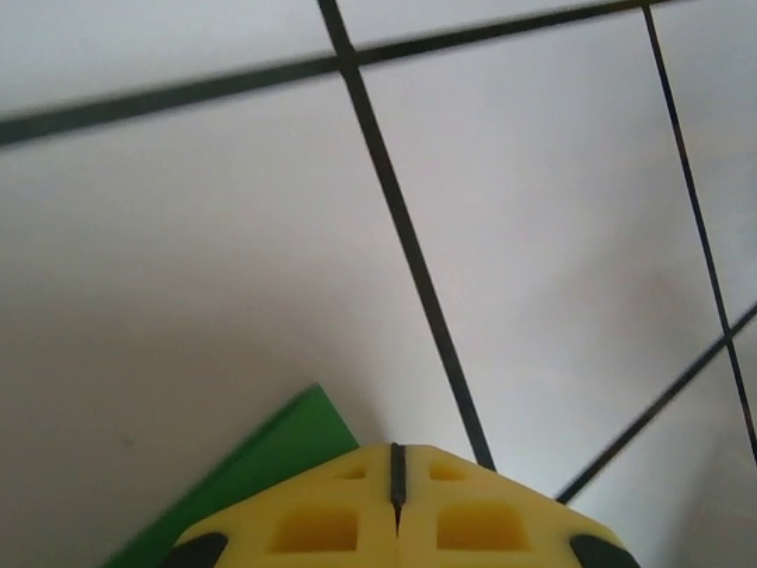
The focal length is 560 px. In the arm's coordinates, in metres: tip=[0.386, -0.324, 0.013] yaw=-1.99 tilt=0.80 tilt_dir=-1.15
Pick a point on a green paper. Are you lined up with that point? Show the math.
Green paper: at (306, 434)
Going straight down, the gripper lands at: (386, 467)
Offset right in the image ≈ -0.015 m
Offset up in the image ≈ 0.007 m
Image right, in the arm's axes = (cos(yaw), sin(yaw)) = (cos(-1.99), sin(-1.99)) = (-0.407, -0.913)
Image up, in the arm's axes = (-sin(yaw), cos(yaw)) = (0.913, -0.407)
Move = offset right · image right + offset up · image up = -0.015 · (-0.407, -0.913) + 0.007 · (0.913, -0.407) = (0.012, 0.011) m
Target = tip + move = (0.386, -0.324) + (0.012, 0.011) = (0.398, -0.313) m
Length of the move = √(0.012² + 0.011²) = 0.016 m
Lined up (within 0.02 m)? 0.016 < 0.02, so yes
